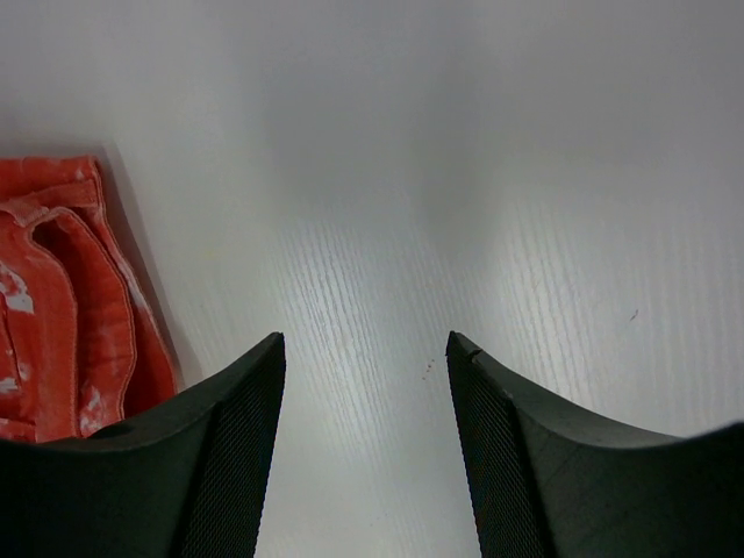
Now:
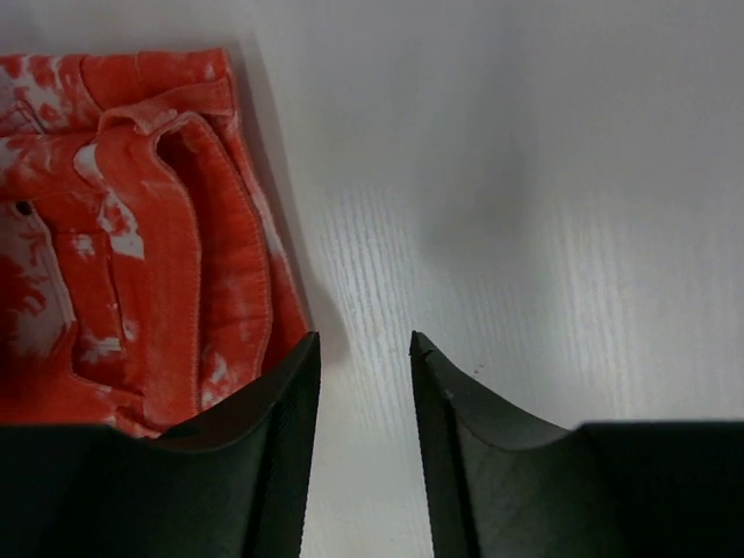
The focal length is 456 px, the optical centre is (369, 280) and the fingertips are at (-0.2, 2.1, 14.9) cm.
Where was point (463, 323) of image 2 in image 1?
[416, 326]
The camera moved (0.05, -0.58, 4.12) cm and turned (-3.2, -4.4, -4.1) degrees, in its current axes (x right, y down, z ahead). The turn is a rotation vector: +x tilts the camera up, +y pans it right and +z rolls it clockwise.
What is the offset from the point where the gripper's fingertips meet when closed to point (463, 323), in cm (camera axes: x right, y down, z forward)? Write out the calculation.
Same point in image 1: (416, 326)
Lens distortion: small
With the camera's turn undone = (416, 326) rotated by (3.2, 4.4, 4.1) degrees = (449, 305)
Parallax in y = 305 - 323 = -18 px
Pixels from centre = 305 - 280 = 25 px
Depth = (focal length × move down - pixels from centre × move ahead) / parallax = (456 × (-0.58) - 25 × 4.12) / (-18) = (-264.48 - 103) / (-18) = -367.48 / (-18) = 20.4 cm
Right of the camera = (x - centre x) × depth / focal length = (463 - 369) × 20.4 / 456 = 4.2 cm
Down from the camera = (y - centre y) × depth / focal length = (323 - 280) × 20.4 / 456 = 1.9 cm
Offset = (right, down, depth) - fingertips = (4.2, 1.9, 20.4) - (-0.2, 2.1, 14.9) = (4.4, -0.2, 5.5) cm
If I closed now, would that point be between the fingertips? no
